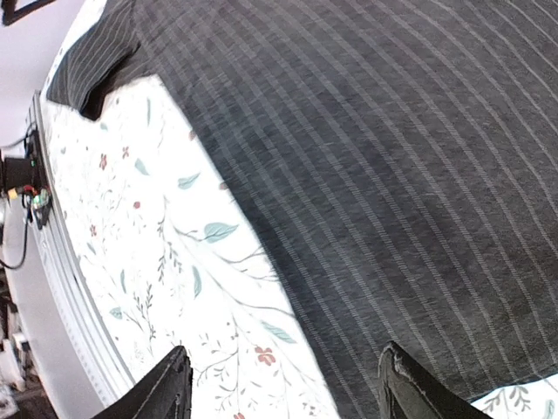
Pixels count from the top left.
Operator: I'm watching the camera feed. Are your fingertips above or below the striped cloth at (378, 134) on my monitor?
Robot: below
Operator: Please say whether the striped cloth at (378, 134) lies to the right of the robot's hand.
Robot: yes
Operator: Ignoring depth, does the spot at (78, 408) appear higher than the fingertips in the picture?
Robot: no
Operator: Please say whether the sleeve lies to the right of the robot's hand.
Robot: no
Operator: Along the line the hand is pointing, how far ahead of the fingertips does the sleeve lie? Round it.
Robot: 9 in
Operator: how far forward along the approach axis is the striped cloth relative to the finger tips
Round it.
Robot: 3 in
